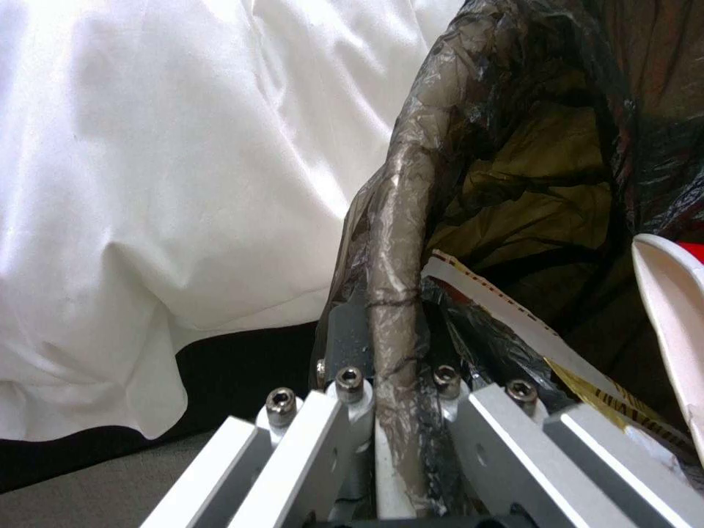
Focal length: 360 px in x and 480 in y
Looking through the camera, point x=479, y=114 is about 5.3 in away.
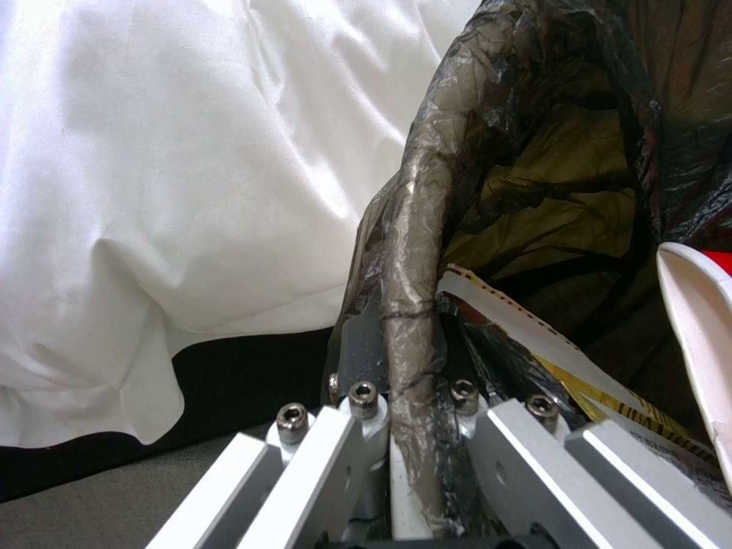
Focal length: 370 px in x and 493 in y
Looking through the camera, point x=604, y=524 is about 2.5 in away.
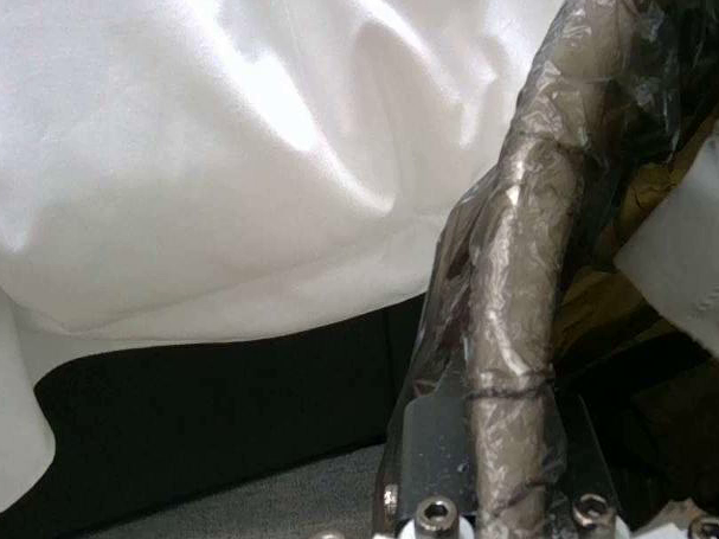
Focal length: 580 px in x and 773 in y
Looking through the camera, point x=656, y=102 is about 5.1 in away.
